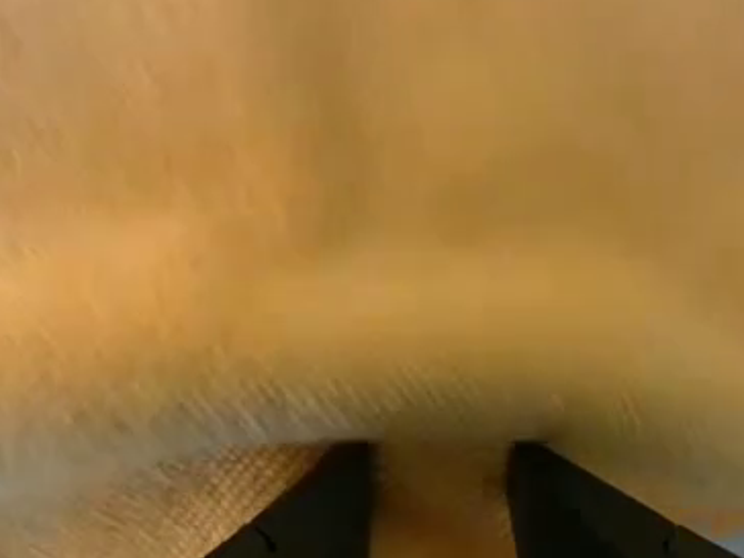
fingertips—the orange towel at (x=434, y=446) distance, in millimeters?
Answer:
10 mm
